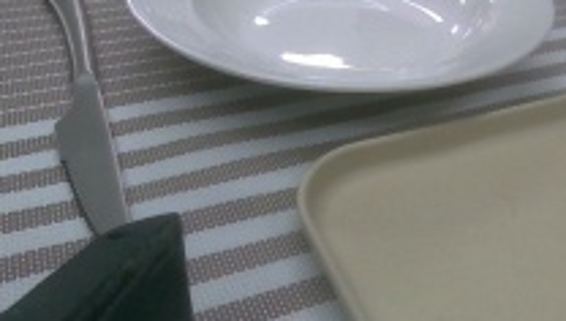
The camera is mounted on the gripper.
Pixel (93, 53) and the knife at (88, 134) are 71 millimetres apart.
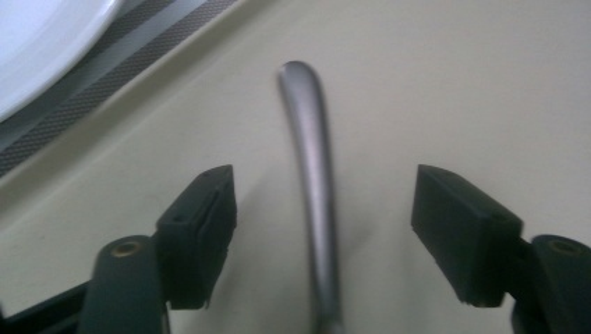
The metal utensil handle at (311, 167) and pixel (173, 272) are 75 millimetres apart.
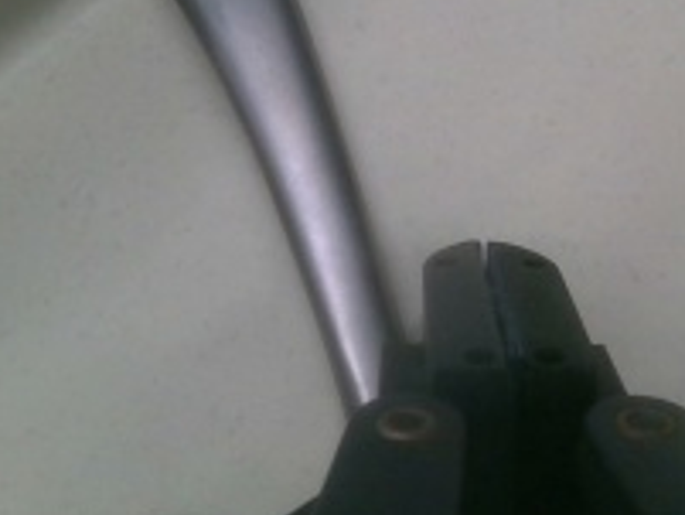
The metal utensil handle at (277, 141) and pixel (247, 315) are 27 millimetres apart.
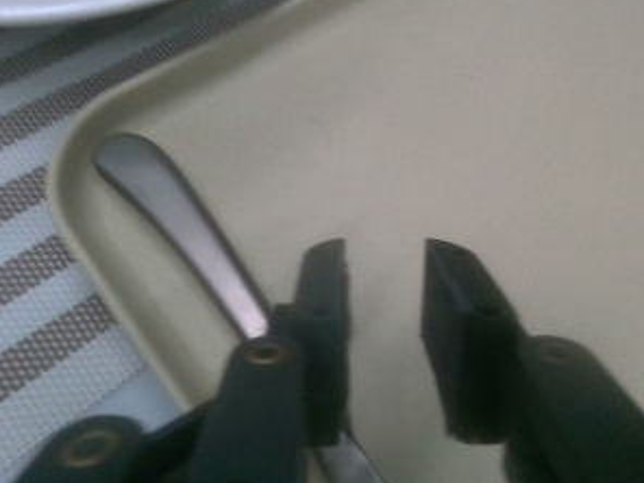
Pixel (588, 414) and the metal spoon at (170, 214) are 118 millimetres apart.
